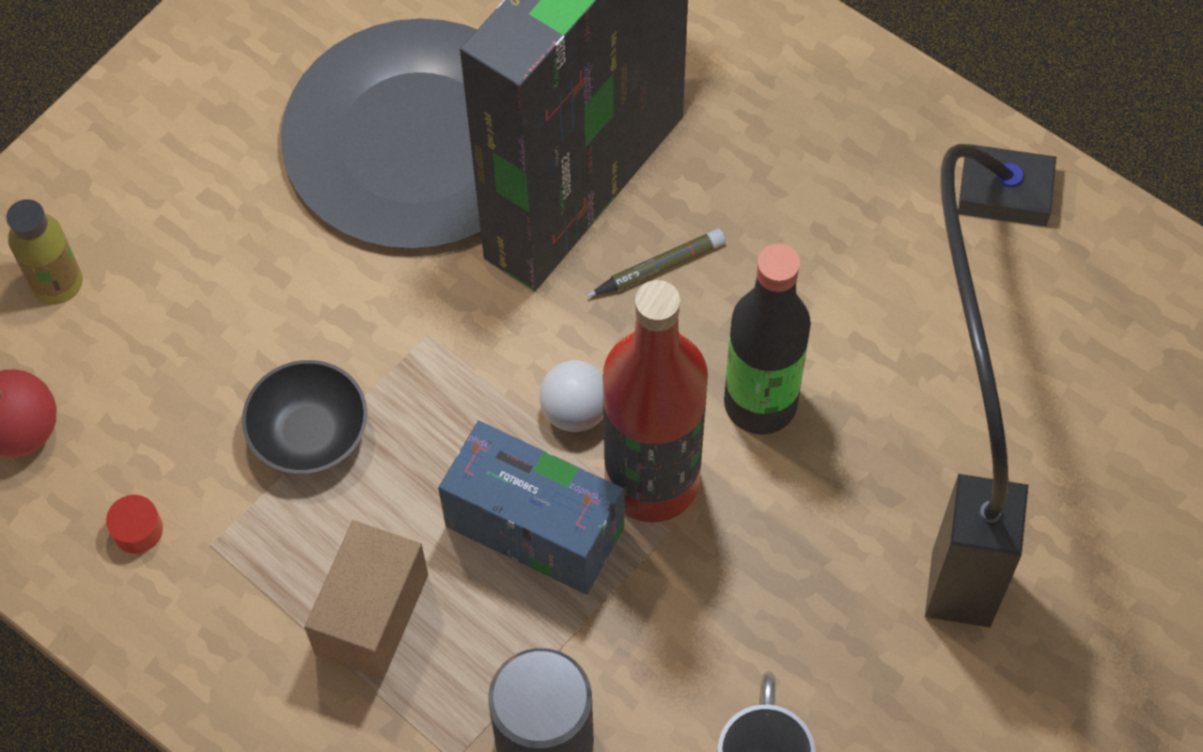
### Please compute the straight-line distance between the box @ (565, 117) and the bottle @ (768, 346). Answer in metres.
0.23

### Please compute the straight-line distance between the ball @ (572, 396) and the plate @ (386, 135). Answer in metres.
0.32

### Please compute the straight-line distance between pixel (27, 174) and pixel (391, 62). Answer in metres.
0.32

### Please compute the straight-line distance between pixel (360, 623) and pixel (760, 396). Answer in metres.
0.35

